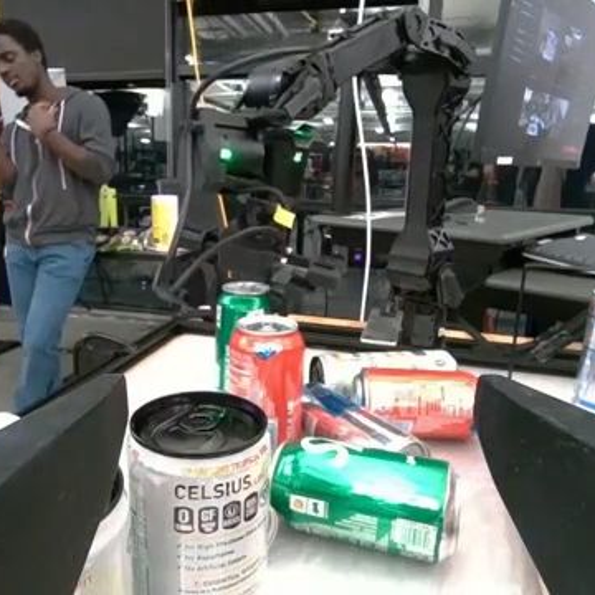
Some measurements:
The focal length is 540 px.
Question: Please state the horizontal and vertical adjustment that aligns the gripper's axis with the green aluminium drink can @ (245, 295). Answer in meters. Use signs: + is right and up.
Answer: -0.014, -0.114

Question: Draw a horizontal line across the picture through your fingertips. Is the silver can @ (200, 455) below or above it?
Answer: below

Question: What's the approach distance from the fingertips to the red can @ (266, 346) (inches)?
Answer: 11.4

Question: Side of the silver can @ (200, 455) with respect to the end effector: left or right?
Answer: left

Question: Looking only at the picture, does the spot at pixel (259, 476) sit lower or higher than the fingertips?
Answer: lower

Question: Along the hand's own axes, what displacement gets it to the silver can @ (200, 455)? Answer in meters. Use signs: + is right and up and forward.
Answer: -0.028, -0.068, 0.074

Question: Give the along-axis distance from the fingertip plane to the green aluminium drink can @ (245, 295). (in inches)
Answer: 15.4

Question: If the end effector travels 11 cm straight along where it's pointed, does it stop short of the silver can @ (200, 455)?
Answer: no

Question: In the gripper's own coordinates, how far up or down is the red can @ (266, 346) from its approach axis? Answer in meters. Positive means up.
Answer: -0.122

